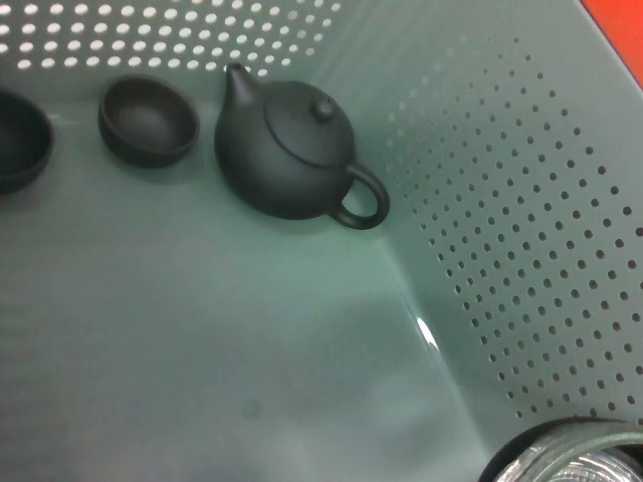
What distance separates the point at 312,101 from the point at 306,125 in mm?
14

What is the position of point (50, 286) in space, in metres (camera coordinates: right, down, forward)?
(-0.119, 0.019, 0.264)

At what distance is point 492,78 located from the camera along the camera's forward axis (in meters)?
0.29

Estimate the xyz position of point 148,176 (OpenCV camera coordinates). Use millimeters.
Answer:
(-92, -34, 312)

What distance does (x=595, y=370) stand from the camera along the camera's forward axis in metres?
0.28

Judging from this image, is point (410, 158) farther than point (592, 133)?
Yes

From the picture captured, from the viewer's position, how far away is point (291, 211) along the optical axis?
325 mm

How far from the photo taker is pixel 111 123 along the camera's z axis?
0.29m

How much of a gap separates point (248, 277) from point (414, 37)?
6.02 inches

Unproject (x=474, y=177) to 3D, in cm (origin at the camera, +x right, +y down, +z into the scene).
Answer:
(7.5, -3.4, 31.3)

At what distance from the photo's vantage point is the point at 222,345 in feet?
0.94

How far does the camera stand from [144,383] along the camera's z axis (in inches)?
10.35

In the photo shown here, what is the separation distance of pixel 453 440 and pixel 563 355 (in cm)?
7.6

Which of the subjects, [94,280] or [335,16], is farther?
[335,16]

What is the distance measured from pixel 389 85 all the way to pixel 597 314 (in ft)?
0.54

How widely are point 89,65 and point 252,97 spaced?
0.08 m

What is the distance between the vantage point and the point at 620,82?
0.25m

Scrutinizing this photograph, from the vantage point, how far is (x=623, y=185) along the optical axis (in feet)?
0.84

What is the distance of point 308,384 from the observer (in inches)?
11.82

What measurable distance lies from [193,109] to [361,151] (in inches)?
4.31

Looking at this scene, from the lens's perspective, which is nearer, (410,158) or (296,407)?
(296,407)
